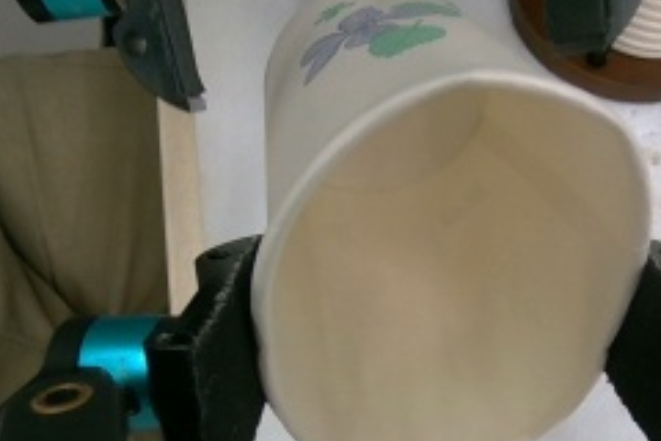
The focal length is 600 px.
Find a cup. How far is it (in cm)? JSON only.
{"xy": [453, 252], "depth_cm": 12.2}
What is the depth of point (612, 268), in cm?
9.1
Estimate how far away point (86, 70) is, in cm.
35.3
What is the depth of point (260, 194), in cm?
23.4
